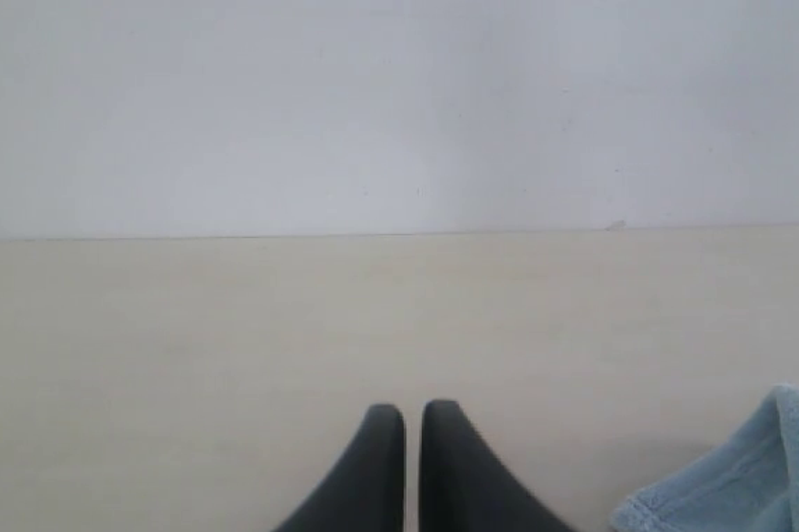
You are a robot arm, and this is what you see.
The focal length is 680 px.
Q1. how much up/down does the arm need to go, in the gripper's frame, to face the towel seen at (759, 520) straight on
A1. I'd say 16.8 cm down.

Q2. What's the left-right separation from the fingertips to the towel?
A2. Just about 18.4 cm to the right.

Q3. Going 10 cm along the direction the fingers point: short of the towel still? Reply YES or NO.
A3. YES.

